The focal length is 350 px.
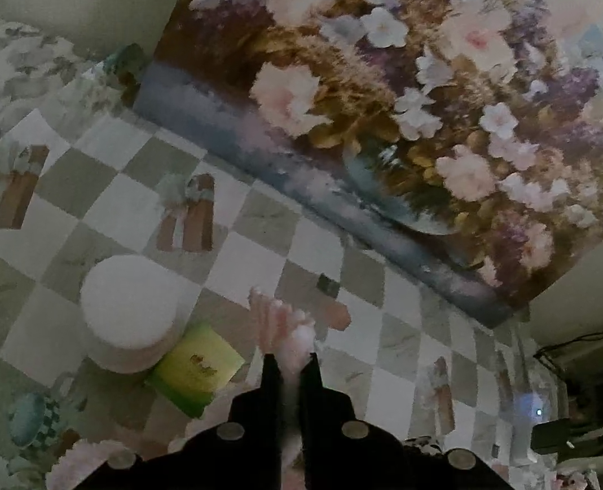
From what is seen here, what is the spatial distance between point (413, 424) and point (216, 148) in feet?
1.210

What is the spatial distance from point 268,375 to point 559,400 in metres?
0.788

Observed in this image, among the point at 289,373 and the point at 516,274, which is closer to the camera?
the point at 289,373

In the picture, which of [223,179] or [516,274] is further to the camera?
[516,274]

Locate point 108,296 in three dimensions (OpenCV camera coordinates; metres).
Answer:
(-0.092, 0.023, 0.146)

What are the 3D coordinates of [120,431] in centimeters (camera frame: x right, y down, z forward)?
(-12.8, 12.9, 19.4)

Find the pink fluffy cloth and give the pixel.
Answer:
[281, 328]

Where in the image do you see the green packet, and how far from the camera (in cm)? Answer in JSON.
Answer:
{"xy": [197, 371], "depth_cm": 22.5}

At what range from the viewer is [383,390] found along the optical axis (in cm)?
32.3

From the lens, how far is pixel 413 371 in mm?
355

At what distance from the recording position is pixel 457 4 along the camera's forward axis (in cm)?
24.4

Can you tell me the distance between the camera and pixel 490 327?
0.485 metres

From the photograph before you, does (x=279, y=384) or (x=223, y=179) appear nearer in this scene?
(x=279, y=384)

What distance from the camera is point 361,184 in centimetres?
37.5

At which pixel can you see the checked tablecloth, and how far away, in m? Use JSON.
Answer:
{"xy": [22, 238], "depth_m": 0.216}

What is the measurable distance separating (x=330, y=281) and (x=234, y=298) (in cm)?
10.9

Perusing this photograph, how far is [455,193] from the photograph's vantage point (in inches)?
14.42

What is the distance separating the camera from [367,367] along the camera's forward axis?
0.328m

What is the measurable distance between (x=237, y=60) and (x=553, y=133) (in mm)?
346

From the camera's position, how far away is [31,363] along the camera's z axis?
0.181 metres
